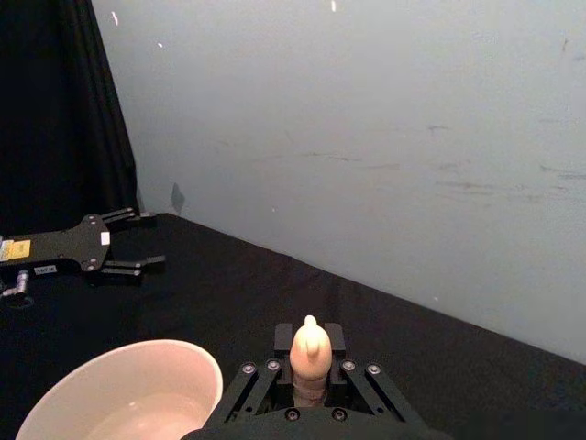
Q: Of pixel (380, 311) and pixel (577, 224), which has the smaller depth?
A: pixel (577, 224)
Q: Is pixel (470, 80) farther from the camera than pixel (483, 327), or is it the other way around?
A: pixel (483, 327)
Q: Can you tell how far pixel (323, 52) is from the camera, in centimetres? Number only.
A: 46
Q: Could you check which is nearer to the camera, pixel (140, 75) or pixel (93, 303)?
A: pixel (93, 303)
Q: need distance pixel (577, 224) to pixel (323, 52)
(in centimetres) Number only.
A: 33
